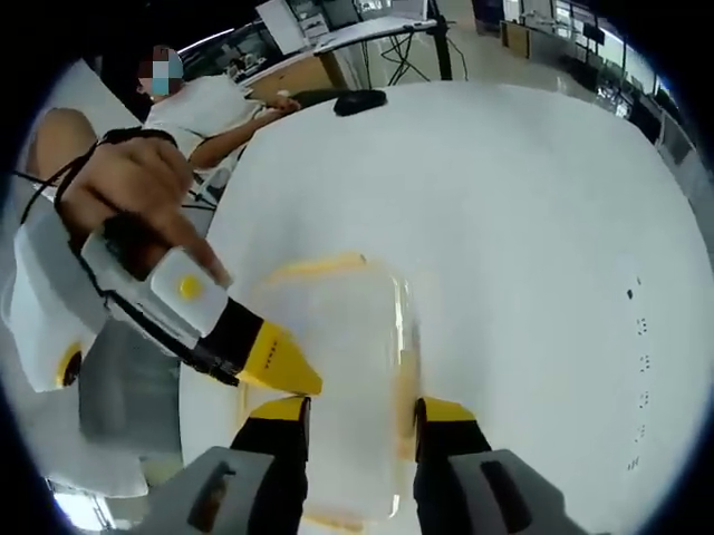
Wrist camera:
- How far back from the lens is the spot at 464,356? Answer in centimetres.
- Approximately 17.3cm.
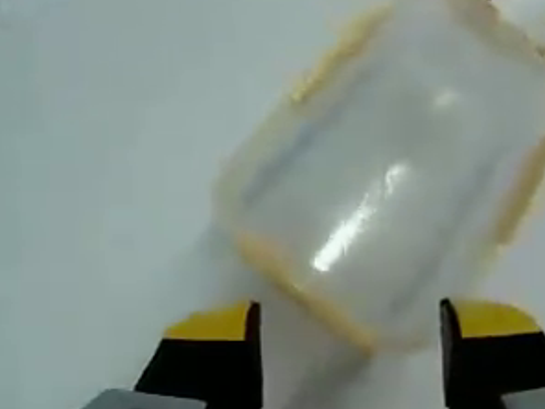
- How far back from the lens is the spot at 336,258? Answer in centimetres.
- Approximately 21.4cm.
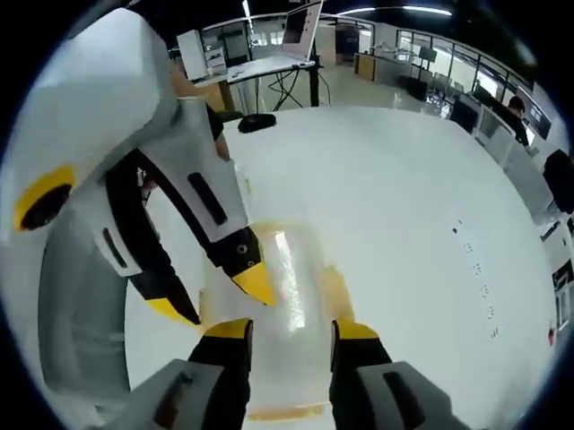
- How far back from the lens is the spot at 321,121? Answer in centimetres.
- Approximately 44.8cm.
